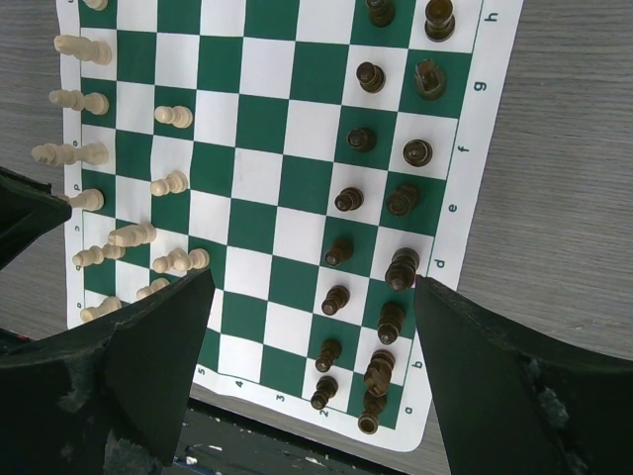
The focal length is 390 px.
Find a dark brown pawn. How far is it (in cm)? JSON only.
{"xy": [330, 348], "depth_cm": 28.0}
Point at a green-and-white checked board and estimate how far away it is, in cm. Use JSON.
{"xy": [262, 69], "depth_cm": 26.3}
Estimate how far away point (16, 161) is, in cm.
35.4
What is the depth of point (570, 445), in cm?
6.2
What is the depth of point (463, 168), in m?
0.236
